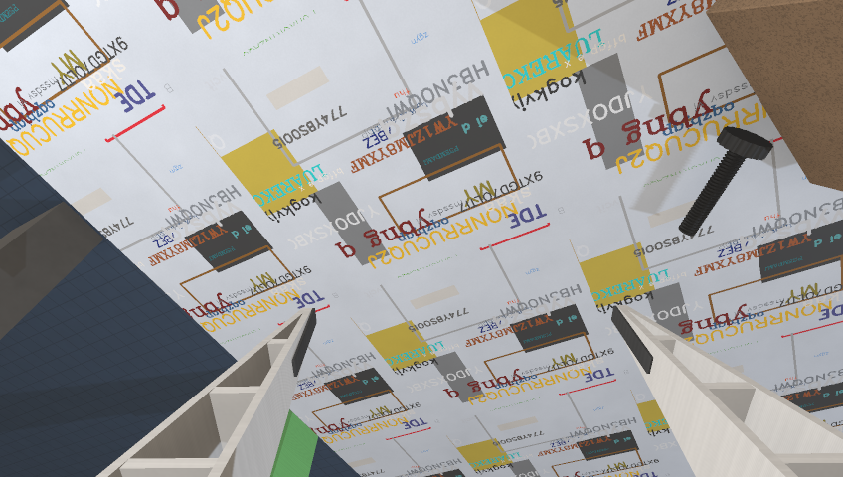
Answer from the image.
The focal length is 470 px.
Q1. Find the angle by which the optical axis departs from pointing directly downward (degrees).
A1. 35

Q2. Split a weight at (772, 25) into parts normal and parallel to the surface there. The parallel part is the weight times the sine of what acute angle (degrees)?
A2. 70

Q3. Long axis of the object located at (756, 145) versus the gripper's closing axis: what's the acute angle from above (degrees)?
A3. 77

